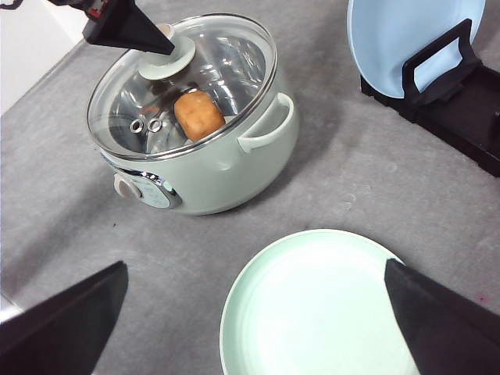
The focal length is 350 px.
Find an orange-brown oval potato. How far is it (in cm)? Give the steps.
Position in the image: (198, 115)
Edge pixels: (180, 124), (214, 103)
Apparent span = sqrt((214 - 180)^2 + (124 - 103)^2) = 40 px
Real span: about 5.0 cm
Depth = focal length * real span / apparent span = 350 * 5.0 / 40 = 43.8 cm
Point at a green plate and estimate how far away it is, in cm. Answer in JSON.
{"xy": [308, 310], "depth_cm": 35.8}
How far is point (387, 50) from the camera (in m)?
0.445
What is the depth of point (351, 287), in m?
0.359
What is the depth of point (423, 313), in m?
0.090
